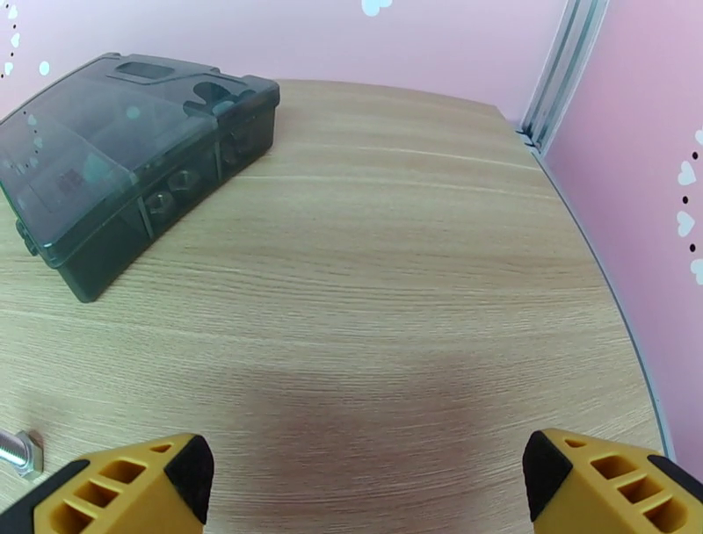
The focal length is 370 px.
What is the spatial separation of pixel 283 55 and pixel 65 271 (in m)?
0.338

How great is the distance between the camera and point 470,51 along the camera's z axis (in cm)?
37.0

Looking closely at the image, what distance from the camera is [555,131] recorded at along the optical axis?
0.424 m

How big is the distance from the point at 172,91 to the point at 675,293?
0.470 meters

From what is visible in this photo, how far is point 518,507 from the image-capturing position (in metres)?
0.144

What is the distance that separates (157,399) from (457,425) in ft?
0.489

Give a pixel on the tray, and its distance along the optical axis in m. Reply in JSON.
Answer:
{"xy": [123, 167], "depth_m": 0.166}

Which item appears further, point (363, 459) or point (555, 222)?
point (555, 222)

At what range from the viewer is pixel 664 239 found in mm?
264

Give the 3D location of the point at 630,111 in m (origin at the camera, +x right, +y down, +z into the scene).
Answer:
(0.294, -0.183, 0.288)

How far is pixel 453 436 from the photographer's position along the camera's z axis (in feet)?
0.544

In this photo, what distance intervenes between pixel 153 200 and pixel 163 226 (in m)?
0.025

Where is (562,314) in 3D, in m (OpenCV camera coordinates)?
(0.137, 0.026, 0.226)

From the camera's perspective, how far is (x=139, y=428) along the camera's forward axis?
140 millimetres

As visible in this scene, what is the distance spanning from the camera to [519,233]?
0.889ft

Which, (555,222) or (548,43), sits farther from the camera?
(548,43)

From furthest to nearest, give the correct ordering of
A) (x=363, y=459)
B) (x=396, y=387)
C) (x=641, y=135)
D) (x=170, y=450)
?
(x=641, y=135) > (x=396, y=387) > (x=363, y=459) > (x=170, y=450)

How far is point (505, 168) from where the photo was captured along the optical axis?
12.93 inches
